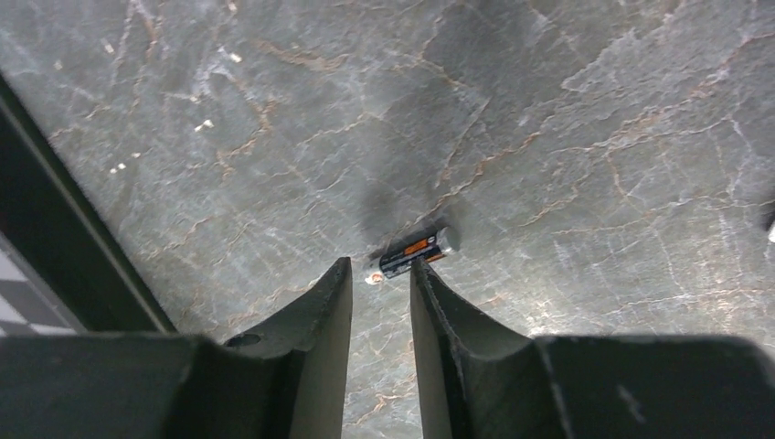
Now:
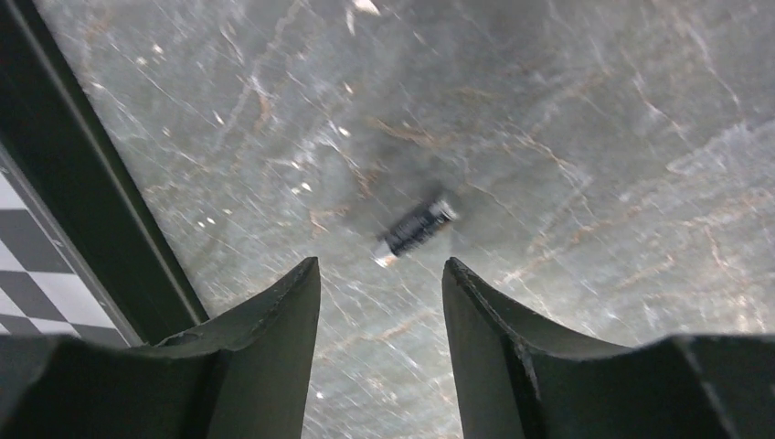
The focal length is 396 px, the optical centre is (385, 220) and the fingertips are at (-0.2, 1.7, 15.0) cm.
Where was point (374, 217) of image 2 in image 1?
[279, 154]
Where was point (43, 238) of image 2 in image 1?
out of view
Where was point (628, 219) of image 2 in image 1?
[529, 146]
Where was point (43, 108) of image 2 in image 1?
out of view
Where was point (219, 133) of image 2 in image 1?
[112, 65]
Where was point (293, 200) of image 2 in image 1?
[198, 139]
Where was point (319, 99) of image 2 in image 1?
[204, 19]
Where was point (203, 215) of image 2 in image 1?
[113, 160]
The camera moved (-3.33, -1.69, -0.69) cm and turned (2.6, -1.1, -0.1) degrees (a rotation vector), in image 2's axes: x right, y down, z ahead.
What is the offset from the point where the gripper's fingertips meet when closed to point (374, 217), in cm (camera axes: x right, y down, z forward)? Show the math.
Same point in image 1: (279, 154)
Lens distortion: small
Corrected for the turn = (279, 154) rotated by (-2.6, 1.1, 0.1) degrees = (288, 172)
Shift in x = 288 − 374 = -86 px
Pixels from centre = 288 − 385 = -97 px
Depth = (focal length × move right − pixels from centre × move ahead) ÷ shift = (396 × (-3.33) − (-97) × (-0.69)) ÷ (-86) = (-1318.68 − 66.93) ÷ (-86) = -1385.61 ÷ (-86) = 16.1 cm
Right of the camera = (x − centre x) × depth ÷ focal length = (374 − 385) × 16.1 ÷ 396 = -0.4 cm
Down from the camera = (y − centre y) × depth ÷ focal length = (217 − 220) × 16.1 ÷ 396 = -0.1 cm
From the fingertips = (right, down, depth) − fingertips = (-0.4, -0.1, 16.1) − (-0.2, 1.7, 15.0) = (-0.2, -1.8, 1.1) cm
Between the fingers? no
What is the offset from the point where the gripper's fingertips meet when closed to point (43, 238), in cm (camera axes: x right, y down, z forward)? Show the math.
Same point in image 1: out of view, so can't triangulate
Depth ≈ 17.2 cm
Right of the camera = (x − centre x) × depth ÷ focal length = (43 − 385) × 17.2 ÷ 396 = -14.9 cm
Down from the camera = (y − centre y) × depth ÷ focal length = (238 − 220) × 17.2 ÷ 396 = 0.8 cm
From the fingertips = (right, down, depth) − fingertips = (-14.9, 0.8, 17.2) − (-0.2, 1.7, 15.0) = (-14.7, -0.9, 2.2) cm
Between the fingers? no
